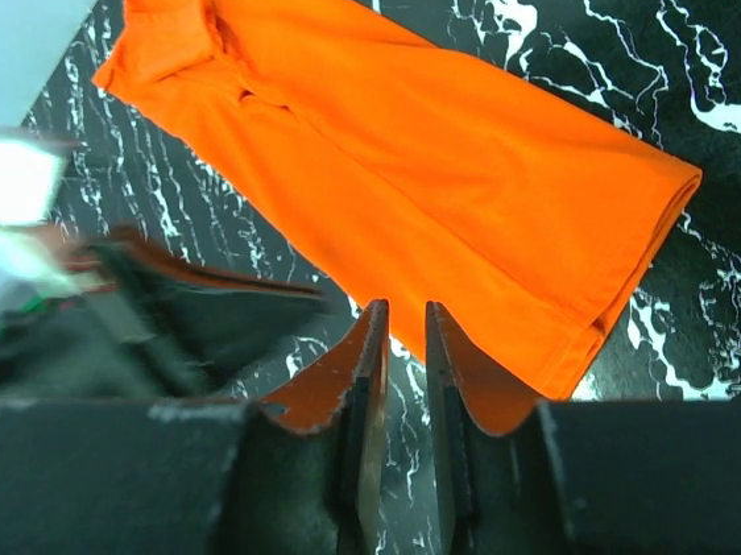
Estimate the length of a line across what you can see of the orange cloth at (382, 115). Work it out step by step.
Actual size: about 20.0 cm
Opposite edges: (311, 259), (421, 38)
Apparent size = sqrt((421 - 311)^2 + (259 - 38)^2) = 247 px
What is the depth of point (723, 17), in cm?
25.9
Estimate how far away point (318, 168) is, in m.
0.433
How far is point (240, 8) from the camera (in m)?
0.457
